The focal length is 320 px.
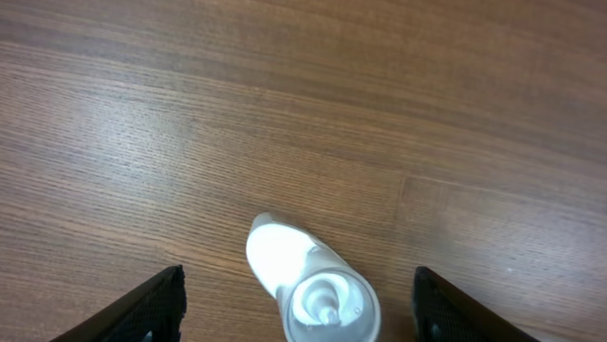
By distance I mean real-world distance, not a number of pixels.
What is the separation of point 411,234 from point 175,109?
20.2cm

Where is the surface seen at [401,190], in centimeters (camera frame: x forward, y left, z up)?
(25.1, -7.6, -1.5)

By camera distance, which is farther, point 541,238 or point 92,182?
point 541,238

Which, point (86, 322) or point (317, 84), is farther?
point (317, 84)

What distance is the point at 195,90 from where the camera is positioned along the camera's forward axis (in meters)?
0.238

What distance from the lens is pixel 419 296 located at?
0.296ft

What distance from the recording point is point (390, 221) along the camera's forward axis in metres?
0.247

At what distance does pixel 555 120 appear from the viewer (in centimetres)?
27.4

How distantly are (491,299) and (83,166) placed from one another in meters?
0.321

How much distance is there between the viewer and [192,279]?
22.5cm

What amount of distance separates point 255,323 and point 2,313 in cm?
16.4

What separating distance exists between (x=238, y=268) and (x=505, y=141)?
9.36 inches

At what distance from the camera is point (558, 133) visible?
273 mm

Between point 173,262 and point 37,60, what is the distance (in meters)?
0.174

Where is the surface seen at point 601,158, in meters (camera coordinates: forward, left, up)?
(0.276, -0.258, 0.011)

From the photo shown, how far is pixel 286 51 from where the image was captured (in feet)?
0.818

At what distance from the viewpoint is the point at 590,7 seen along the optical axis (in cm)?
28.8

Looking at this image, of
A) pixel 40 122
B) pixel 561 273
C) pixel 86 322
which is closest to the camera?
pixel 86 322

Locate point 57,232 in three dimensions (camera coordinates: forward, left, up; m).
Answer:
(0.217, 0.168, -0.042)

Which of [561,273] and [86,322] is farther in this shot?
[561,273]

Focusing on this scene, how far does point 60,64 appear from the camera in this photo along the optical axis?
228 mm

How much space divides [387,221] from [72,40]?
270 mm

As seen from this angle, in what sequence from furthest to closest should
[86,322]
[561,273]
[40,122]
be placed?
[561,273], [40,122], [86,322]
